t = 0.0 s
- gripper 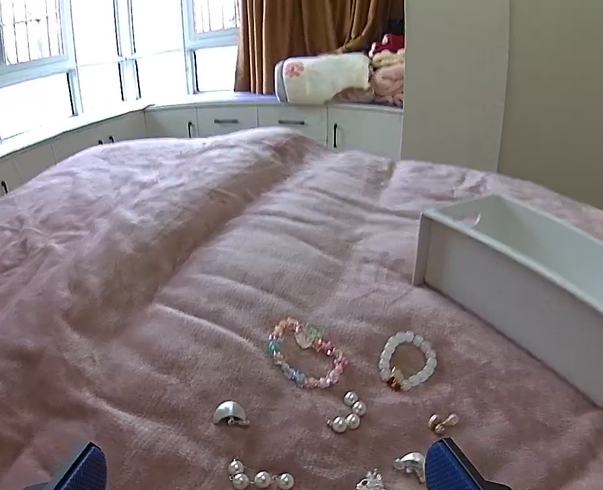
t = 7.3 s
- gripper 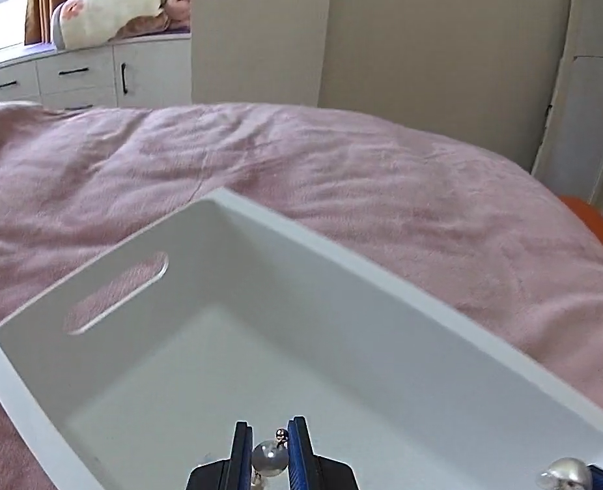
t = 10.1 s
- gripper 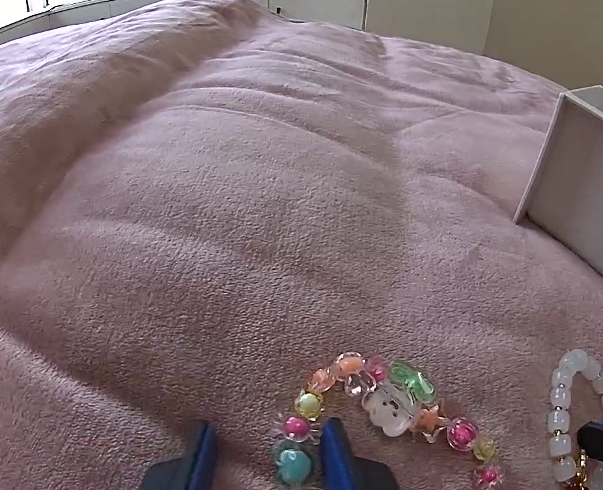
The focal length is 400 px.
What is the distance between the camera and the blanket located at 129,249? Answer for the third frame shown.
0.150 m
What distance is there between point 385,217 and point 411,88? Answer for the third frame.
0.267 m
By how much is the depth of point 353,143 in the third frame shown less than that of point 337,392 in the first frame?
0.067 m
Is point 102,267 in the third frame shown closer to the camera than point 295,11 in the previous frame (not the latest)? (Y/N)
Y
